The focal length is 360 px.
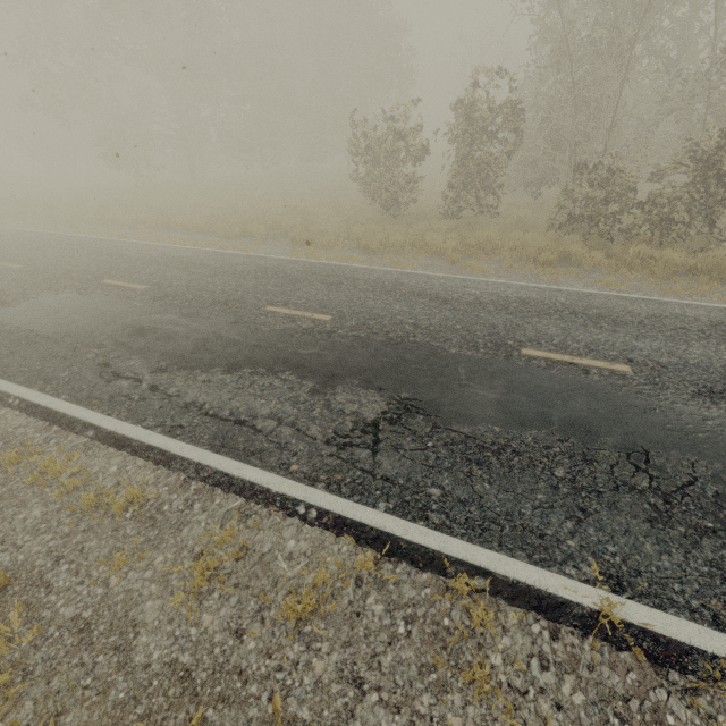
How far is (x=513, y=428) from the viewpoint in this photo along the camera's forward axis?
444 cm

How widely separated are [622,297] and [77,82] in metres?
30.5

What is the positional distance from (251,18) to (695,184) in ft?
99.7

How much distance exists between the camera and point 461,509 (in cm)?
358

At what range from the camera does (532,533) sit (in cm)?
335

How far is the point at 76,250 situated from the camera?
12.0 metres

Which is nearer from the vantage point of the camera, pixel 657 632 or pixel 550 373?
pixel 657 632

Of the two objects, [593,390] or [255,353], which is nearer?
[593,390]

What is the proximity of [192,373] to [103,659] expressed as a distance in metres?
3.62

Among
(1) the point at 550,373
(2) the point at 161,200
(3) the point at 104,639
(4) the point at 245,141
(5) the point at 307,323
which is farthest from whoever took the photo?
(4) the point at 245,141

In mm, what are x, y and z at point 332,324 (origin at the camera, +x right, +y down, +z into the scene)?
(-566, -716, 6840)

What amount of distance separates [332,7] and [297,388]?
3153 cm

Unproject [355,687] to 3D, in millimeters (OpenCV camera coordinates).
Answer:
(-53, 2324, 2596)

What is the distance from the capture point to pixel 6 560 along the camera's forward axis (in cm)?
344

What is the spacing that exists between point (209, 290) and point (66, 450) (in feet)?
15.7

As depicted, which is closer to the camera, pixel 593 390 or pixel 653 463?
pixel 653 463

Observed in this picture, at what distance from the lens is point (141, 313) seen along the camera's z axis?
750 cm

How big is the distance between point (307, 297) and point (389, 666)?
6629 millimetres

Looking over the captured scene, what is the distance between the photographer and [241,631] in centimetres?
291

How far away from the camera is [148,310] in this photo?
7.64m

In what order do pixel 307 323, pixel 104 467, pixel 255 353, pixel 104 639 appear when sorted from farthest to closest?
pixel 307 323, pixel 255 353, pixel 104 467, pixel 104 639

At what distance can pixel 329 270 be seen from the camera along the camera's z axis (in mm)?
9781

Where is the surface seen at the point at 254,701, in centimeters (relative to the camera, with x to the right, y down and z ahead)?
(-76, 237, 254)
